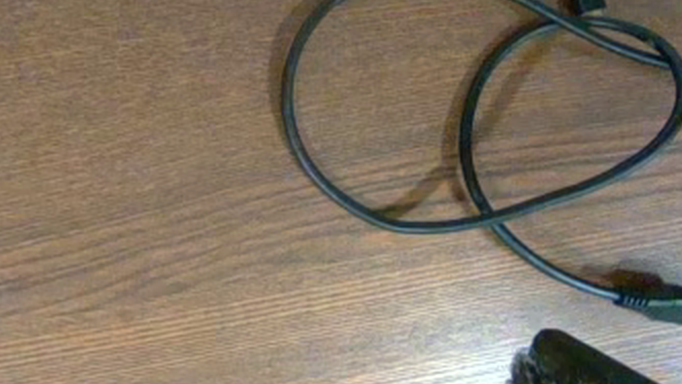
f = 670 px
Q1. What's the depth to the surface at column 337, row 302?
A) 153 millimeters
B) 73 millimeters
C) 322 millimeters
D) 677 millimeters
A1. C

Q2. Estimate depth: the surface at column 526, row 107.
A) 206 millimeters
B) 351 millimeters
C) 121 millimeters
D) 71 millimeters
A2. B

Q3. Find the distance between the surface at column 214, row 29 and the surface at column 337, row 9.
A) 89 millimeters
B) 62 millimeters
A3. B

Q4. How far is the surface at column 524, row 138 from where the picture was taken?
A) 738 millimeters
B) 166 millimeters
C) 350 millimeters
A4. C

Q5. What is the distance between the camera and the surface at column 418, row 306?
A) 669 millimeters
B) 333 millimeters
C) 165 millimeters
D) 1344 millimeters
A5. B

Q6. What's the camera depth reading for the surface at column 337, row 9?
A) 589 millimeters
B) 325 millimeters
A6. B

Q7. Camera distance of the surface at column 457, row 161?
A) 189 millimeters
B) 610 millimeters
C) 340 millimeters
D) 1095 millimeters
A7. C

